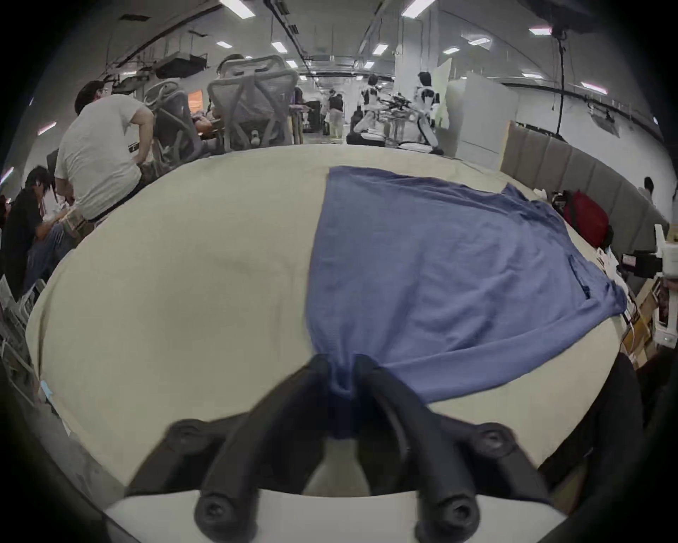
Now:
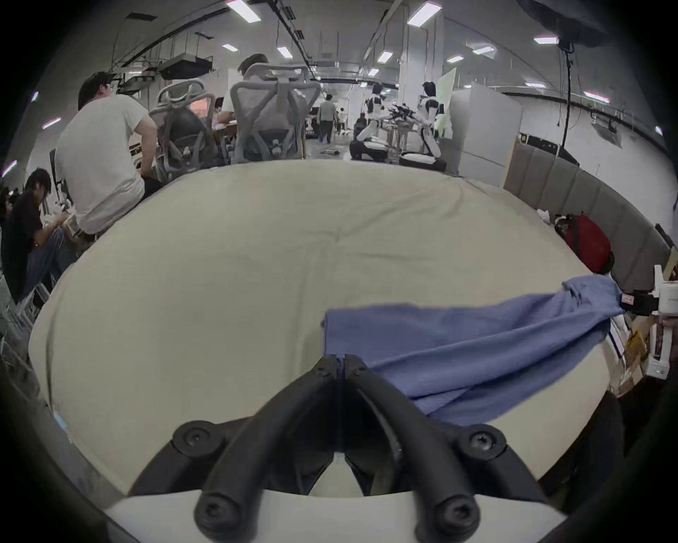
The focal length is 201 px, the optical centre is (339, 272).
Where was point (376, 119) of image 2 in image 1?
[373, 110]
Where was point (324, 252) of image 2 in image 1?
[318, 211]
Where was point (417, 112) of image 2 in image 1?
[413, 102]
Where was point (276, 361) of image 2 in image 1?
[266, 299]
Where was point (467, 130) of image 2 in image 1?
[463, 119]
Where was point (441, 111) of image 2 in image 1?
[437, 101]
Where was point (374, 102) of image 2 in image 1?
[369, 93]
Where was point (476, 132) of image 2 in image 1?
[472, 121]
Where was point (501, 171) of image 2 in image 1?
[497, 158]
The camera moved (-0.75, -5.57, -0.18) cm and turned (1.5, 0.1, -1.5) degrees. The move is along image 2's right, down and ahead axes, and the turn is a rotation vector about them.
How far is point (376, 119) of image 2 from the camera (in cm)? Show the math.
Match in image 1: (373, 110)
Lens distortion: too large to triangulate
Estimated depth ≈ 282.2 cm
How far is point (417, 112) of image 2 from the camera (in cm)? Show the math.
Match in image 1: (413, 102)
Lens distortion: too large to triangulate
Estimated depth ≈ 204.1 cm
